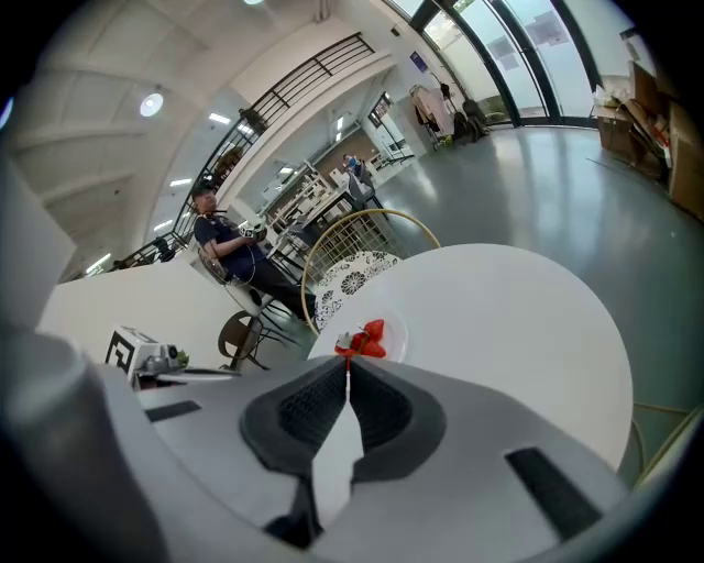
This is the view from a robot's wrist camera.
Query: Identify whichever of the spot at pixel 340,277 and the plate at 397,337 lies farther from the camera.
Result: The spot at pixel 340,277.
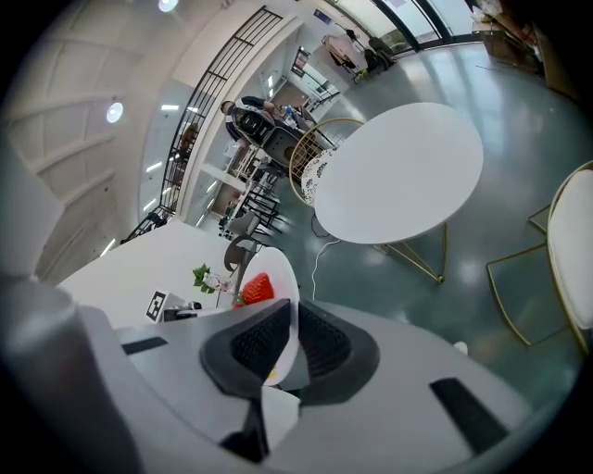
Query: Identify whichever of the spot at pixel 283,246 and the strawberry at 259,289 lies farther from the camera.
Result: The spot at pixel 283,246.
